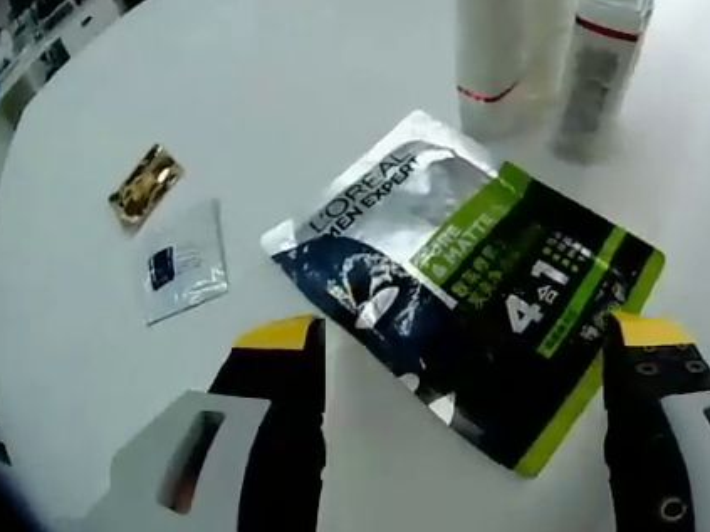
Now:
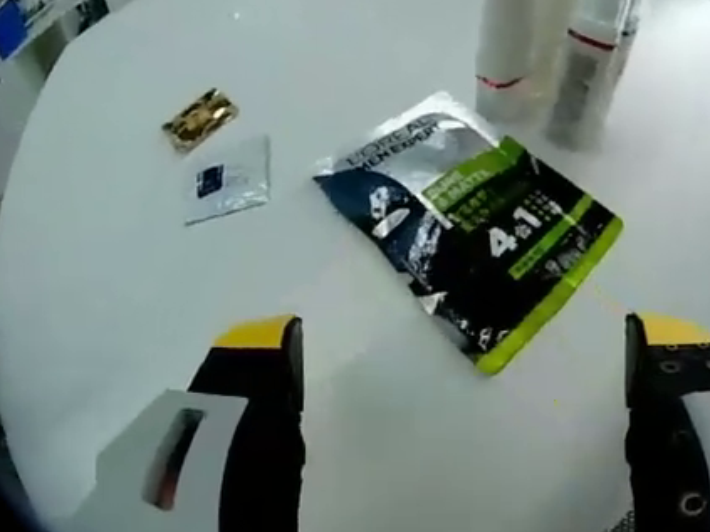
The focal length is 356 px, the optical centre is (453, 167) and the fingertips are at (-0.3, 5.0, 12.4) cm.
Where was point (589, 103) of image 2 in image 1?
[608, 107]
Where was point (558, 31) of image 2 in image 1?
[554, 16]
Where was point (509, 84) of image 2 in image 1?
[501, 96]
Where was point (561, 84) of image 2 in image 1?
[570, 87]
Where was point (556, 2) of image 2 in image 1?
out of view
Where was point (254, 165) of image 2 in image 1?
[205, 240]
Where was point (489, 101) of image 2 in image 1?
[476, 116]
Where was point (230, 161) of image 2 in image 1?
[179, 238]
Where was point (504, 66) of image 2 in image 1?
[490, 71]
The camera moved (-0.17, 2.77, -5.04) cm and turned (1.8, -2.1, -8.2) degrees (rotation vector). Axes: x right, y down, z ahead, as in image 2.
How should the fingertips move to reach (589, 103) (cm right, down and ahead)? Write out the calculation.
Same point in image 1: (608, 107)
Lens distortion: small
Without the rotation = (608, 107) rotated by (-1.8, 2.1, 8.2) degrees = (629, 141)
Shift in x = 629 - 589 = 40 px
Pixels from centre = 629 - 453 = 176 px
Depth = (focal length × move right - pixels from centre × move ahead) / shift = (356 × (-0.17) - 176 × (-5.04)) / 40 = (-60.52 - (-887.04)) / 40 = 826.52 / 40 = 20.7 cm
Right of the camera ≈ 8.4 cm
Down from the camera ≈ -4.0 cm
From the fingertips = (right, down, depth) - fingertips = (8.4, -4.0, 20.7) - (-0.3, 5.0, 12.4) = (8.7, -9.0, 8.3) cm
Between the fingers? no
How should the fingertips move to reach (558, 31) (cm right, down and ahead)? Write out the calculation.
Same point in image 1: (554, 16)
Lens distortion: large, but it has little effect on this depth
Without the rotation = (554, 16) rotated by (-1.8, 2.1, 8.2) degrees = (587, 44)
Shift in x = 587 - 558 = 29 px
Pixels from centre = 587 - 453 = 134 px
Depth = (focal length × move right - pixels from centre × move ahead) / shift = (356 × (-0.17) - 134 × (-5.04)) / 29 = (-60.52 - (-675.36)) / 29 = 614.84 / 29 = 21.2 cm
Right of the camera ≈ 6.8 cm
Down from the camera ≈ -8.9 cm
From the fingertips = (right, down, depth) - fingertips = (6.8, -8.9, 21.2) - (-0.3, 5.0, 12.4) = (7.1, -13.9, 8.8) cm
Between the fingers? no
